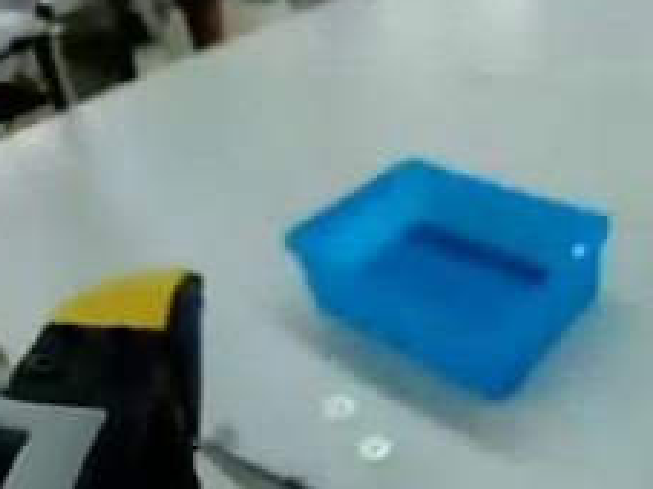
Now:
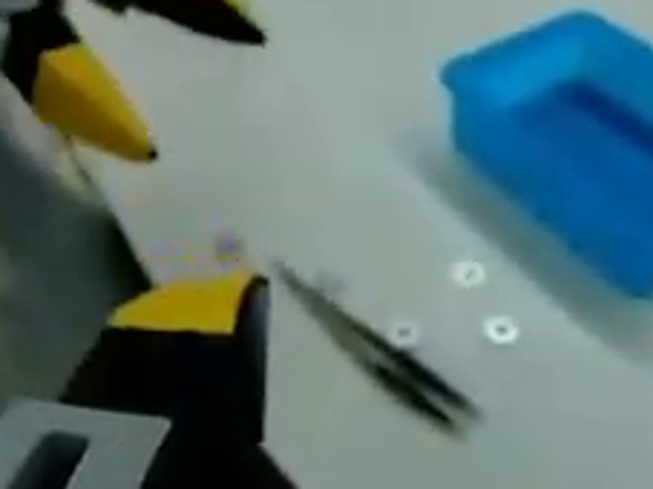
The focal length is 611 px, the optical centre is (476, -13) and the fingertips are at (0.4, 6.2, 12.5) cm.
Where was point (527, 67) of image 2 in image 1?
[366, 220]
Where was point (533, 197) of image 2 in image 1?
[389, 331]
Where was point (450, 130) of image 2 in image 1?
[307, 290]
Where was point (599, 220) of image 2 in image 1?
[449, 339]
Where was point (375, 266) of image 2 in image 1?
[258, 415]
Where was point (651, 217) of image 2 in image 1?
[496, 326]
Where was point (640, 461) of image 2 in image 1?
out of view
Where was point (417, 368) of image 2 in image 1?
out of view
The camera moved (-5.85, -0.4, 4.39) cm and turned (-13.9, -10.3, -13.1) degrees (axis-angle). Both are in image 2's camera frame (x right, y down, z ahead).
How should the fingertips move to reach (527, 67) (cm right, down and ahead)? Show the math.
Match in image 1: (366, 220)
Lens distortion: too large to triangulate
Depth by eye ≈ 38.5 cm
Right of the camera = (x - centre x) * depth / focal length = (527 - 476) * 38.5 / 611 = 3.2 cm
Down from the camera = (y - centre y) * depth / focal length = (67 - (-13)) * 38.5 / 611 = 5.0 cm
Offset = (right, down, depth) - fingertips = (3.2, 5.0, 38.5) - (0.4, 6.2, 12.5) = (2.8, -1.2, 26.0) cm
Between the fingers? no
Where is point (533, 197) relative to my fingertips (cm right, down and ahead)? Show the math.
Match in image 1: (389, 331)
Lens distortion: too large to triangulate
Depth by eye ≈ 30.8 cm
Right of the camera ≈ 3.0 cm
Down from the camera ≈ 11.1 cm
Offset = (right, down, depth) - fingertips = (3.0, 11.1, 30.8) - (0.4, 6.2, 12.5) = (2.6, 4.9, 18.3) cm
Between the fingers? no
